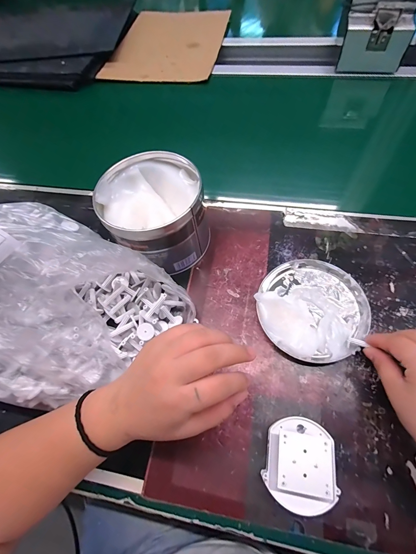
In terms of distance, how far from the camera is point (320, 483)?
216 mm

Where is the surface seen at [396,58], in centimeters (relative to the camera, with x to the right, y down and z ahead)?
(38.8, -44.9, 53.6)

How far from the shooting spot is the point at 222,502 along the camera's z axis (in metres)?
0.252

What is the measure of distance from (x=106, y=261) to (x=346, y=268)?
29.7 centimetres

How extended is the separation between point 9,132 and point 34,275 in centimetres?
119.1

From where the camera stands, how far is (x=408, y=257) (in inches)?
13.75

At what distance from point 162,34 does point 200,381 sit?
0.908 metres

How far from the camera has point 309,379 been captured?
0.960 feet

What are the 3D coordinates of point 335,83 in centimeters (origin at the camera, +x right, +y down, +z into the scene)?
(29.4, -44.3, 60.3)

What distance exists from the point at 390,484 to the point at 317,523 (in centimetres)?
7.6

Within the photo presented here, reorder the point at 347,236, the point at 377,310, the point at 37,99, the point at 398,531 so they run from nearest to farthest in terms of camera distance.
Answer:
the point at 398,531
the point at 377,310
the point at 347,236
the point at 37,99

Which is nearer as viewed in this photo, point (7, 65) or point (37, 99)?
point (7, 65)

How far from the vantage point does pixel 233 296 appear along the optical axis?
348 millimetres

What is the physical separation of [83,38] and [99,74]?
99mm

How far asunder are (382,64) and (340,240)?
1.544 feet

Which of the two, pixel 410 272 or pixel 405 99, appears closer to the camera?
pixel 410 272

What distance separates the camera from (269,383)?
0.969 ft

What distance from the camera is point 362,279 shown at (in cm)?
34.0

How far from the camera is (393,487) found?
0.798ft

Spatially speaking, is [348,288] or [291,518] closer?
[291,518]

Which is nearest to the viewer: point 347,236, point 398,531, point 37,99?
point 398,531

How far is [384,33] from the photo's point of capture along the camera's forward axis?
50.9cm

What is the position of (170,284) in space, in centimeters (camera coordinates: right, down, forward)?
(-4.2, 0.8, 30.7)
